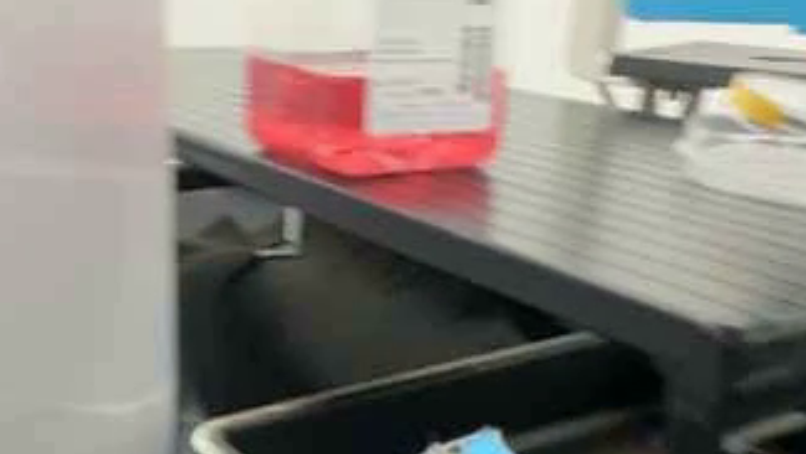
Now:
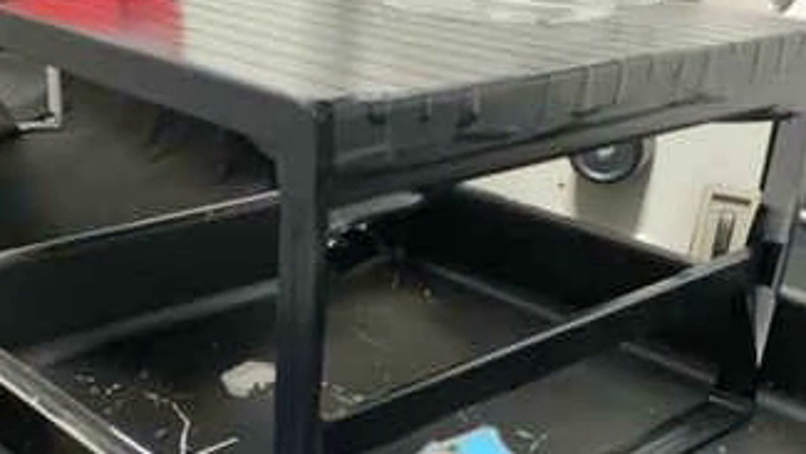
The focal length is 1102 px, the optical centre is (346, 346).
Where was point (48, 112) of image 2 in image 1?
[283, 240]
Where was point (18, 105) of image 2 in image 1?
[254, 232]
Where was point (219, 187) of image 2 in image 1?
[458, 326]
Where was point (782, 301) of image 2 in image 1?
out of view
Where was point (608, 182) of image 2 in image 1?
out of view
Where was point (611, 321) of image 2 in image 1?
out of view
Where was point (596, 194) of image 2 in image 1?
out of view
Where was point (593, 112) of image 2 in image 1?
out of view
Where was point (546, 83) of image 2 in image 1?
out of view
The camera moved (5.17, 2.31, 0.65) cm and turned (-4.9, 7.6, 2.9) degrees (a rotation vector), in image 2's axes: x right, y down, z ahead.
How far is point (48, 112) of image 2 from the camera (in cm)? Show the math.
In image 1: (283, 240)
Lens distortion: small
Corrected for the turn = (283, 240) rotated by (4.9, -7.6, -2.9) degrees = (125, 148)
Shift in x = 125 - 48 = 77 px
Pixels from centre = 125 - 346 = -221 px
Depth = (focal length * move right - pixels from centre * move ahead) / shift = (1102 * 5.17 - (-221) * 0.65) / 77 = (5697.34 - (-143.65)) / 77 = 5840.99 / 77 = 75.9 cm
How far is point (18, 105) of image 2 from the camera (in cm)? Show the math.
In image 1: (254, 232)
Lens distortion: small
Corrected for the turn = (254, 232) rotated by (4.9, -7.6, -2.9) degrees = (94, 141)
Shift in x = 94 - 18 = 76 px
Pixels from centre = 94 - 346 = -252 px
Depth = (focal length * move right - pixels from centre * move ahead) / shift = (1102 * 5.17 - (-252) * 0.65) / 76 = (5697.34 - (-163.8)) / 76 = 5861.14 / 76 = 77.1 cm
